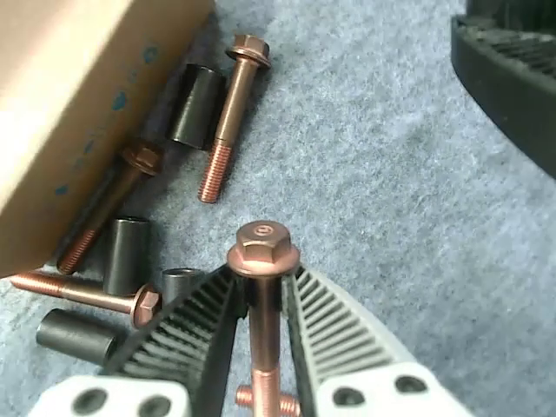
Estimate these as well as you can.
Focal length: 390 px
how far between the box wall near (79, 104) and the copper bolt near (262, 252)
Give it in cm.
Around 8.5 cm, point to point.
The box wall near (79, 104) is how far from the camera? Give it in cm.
Looks like 13.8 cm.
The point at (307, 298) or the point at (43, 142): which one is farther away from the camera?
It would be the point at (43, 142).
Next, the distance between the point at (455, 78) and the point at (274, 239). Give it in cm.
I get 11.7 cm.
